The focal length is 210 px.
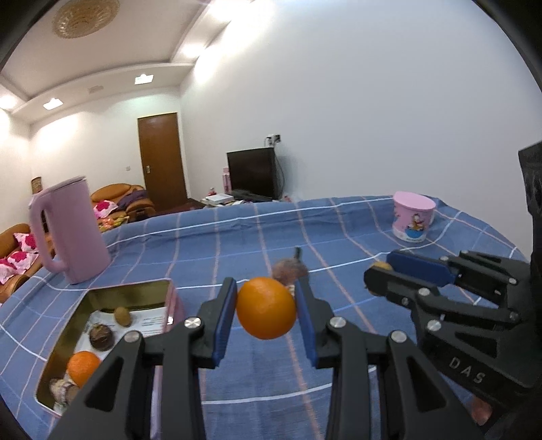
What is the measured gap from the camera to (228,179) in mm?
2385

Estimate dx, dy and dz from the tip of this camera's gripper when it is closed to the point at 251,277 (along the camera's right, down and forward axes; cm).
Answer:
(-2.1, 3.5, 18.1)

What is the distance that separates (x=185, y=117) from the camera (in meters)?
3.46

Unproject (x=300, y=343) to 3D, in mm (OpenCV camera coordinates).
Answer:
(37, 115, 190)

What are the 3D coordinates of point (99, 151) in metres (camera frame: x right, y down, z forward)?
(-3.245, -1.574, 2.844)

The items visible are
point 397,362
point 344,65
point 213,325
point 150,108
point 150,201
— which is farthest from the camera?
point 150,108

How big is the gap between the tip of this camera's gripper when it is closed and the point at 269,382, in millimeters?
100

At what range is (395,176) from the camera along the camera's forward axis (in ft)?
3.09

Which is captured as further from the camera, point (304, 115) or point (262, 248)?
point (304, 115)

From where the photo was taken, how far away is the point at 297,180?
1630mm

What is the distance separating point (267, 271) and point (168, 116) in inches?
180.93

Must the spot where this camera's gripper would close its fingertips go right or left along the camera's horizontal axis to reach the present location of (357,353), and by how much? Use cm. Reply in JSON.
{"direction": "right", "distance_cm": 3.2}

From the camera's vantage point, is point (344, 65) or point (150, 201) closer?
point (344, 65)

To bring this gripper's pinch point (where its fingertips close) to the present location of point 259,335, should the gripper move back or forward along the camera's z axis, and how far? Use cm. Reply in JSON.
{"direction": "back", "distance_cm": 2.5}

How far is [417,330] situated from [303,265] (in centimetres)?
19.9

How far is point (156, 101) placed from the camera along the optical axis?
328.7 centimetres

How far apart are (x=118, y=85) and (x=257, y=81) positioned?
122.07 inches

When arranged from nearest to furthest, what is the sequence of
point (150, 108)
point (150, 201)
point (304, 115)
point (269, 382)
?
point (269, 382) → point (304, 115) → point (150, 201) → point (150, 108)

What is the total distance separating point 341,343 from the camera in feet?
0.21

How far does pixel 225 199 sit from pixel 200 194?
1.81 m

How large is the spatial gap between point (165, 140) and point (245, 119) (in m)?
2.69

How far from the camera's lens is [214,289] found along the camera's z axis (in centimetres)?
28.6

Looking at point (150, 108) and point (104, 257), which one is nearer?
point (104, 257)

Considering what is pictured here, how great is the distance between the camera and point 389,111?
0.82m

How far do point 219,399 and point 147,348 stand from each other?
119 mm

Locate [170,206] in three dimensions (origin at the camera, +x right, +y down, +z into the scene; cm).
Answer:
(-205.0, -53.3, 414.5)

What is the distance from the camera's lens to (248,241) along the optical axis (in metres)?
0.41
